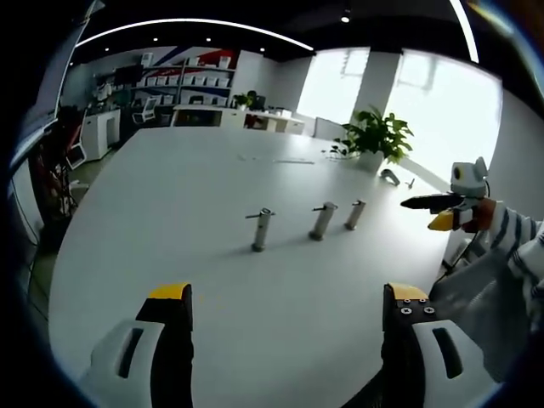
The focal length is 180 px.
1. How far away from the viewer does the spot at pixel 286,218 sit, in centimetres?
Roughly 32.7 centimetres.
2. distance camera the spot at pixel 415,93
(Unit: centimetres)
Roughly 167.2 centimetres.
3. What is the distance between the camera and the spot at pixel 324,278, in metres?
Roughly 0.226 metres.
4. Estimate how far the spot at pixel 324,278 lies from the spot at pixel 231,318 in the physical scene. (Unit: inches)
Roughly 5.2 inches.
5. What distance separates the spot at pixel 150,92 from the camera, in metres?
Roughly 2.959 metres.
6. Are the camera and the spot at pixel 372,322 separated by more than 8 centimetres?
Yes.
